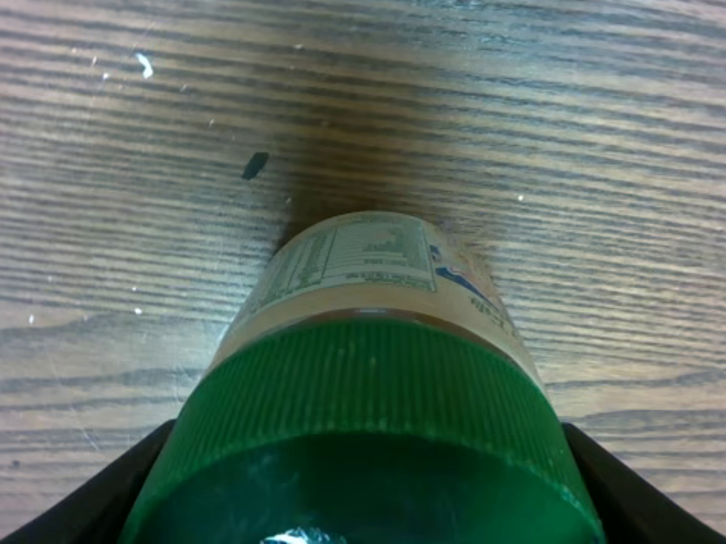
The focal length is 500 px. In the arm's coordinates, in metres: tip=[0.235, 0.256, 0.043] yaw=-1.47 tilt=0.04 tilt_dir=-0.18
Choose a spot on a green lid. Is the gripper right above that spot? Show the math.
Green lid: at (366, 432)
Where the gripper would land: (380, 321)
Offset right in the image ≈ -0.002 m
Offset up in the image ≈ 0.028 m (measured in the arm's xy plane; from this camera angle, the point appears below the landing spot)
Image right, in the arm's axes = (cos(yaw), sin(yaw)) = (cos(-1.47), sin(-1.47)) = (0.101, -0.995)
Image up, in the arm's axes = (-sin(yaw), cos(yaw)) = (0.995, 0.101)
Move = offset right × image right + offset up × image up = -0.002 × (0.101, -0.995) + 0.028 × (0.995, 0.101) = (0.028, 0.005) m
Goal = tip + move = (0.235, 0.256) + (0.028, 0.005) = (0.263, 0.261) m
Length of the move = √(0.028² + 0.005²) = 0.028 m
Lined up (within 0.02 m)? 0.028 ≥ 0.02, so no
